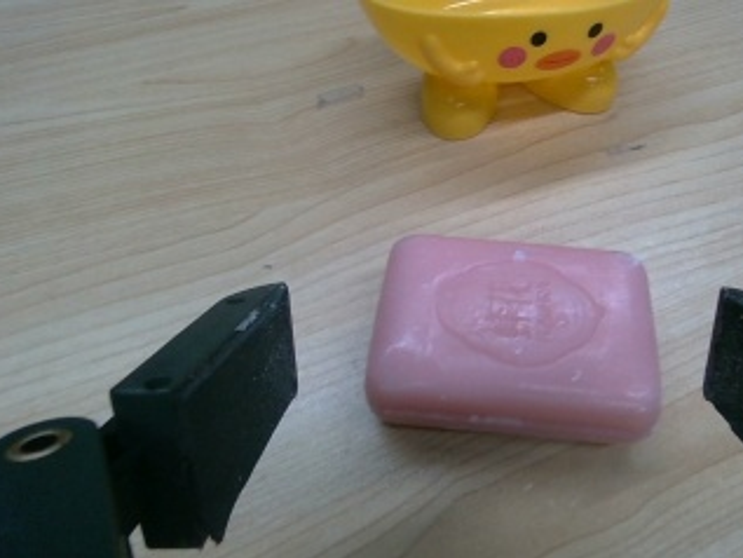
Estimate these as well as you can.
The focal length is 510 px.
Could you tell me the width of the pink soap seen at (514, 338)? approximately 53 mm
Check the length of the pink soap seen at (514, 338). approximately 74 mm
